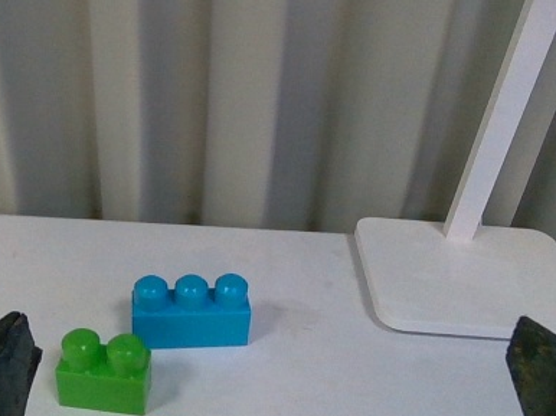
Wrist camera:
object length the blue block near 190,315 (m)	0.094
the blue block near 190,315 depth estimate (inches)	18.2
